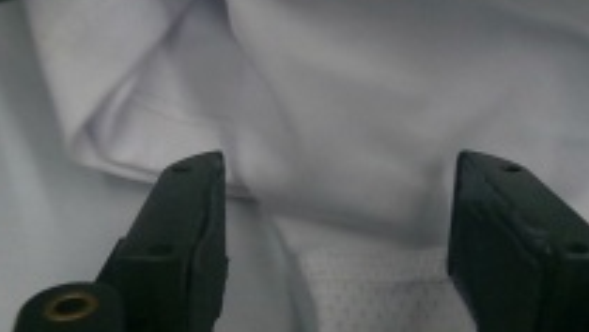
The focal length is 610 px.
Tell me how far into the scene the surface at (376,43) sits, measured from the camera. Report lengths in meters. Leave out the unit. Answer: 0.115
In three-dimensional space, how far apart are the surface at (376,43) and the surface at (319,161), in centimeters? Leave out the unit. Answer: 2.5
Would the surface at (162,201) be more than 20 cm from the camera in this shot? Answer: no
